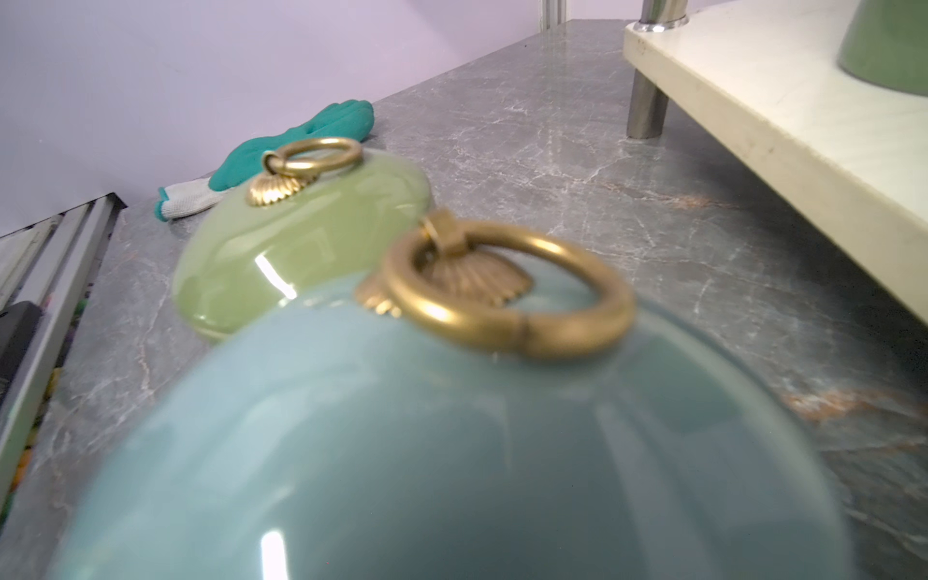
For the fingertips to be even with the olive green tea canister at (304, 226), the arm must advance 14 millimetres.
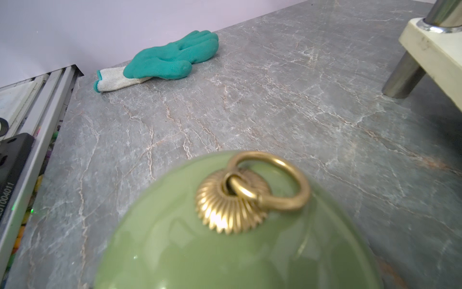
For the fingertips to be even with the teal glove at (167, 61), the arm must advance 229 millimetres.
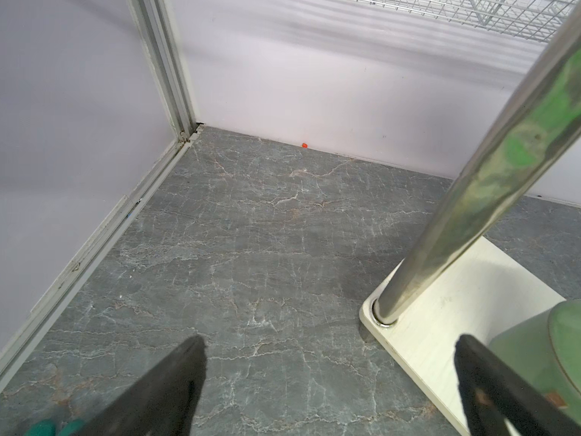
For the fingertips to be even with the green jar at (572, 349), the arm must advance 52 millimetres.
